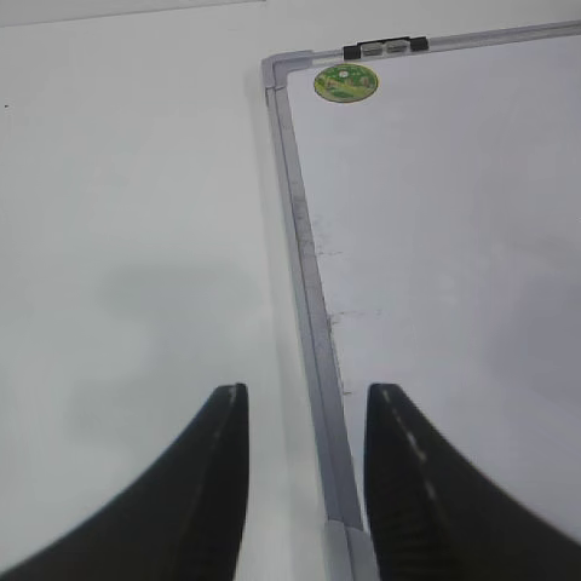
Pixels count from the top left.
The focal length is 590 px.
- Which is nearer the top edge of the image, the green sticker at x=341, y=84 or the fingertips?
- the green sticker at x=341, y=84
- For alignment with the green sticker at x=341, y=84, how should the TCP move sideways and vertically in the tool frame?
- 1.3 inches right, 1.6 inches up
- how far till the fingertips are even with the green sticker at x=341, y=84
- 17.2 inches
